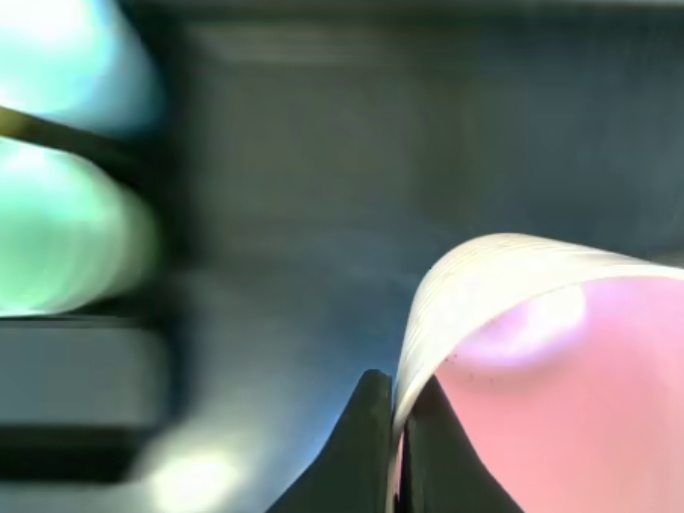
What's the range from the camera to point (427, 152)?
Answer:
Somewhere near 31.7 centimeters.
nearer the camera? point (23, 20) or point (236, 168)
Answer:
Should be point (23, 20).
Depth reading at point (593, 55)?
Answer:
The depth is 31.3 centimeters.
